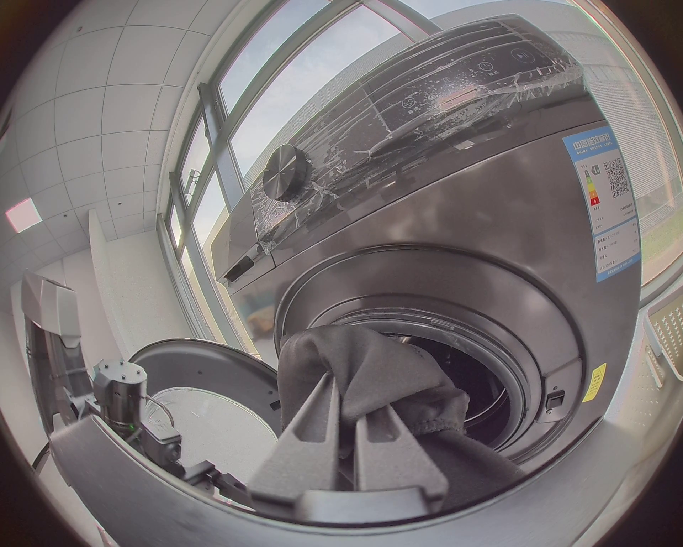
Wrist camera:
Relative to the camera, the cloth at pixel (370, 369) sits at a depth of 74 mm.
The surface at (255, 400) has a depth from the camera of 269 mm.
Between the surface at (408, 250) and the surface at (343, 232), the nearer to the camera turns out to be the surface at (408, 250).
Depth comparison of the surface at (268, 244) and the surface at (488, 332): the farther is the surface at (268, 244).
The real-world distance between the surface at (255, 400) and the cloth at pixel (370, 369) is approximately 315 mm.
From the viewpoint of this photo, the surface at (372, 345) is 84 mm away.
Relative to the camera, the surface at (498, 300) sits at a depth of 121 mm.
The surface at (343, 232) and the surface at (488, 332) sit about 161 mm from each other.
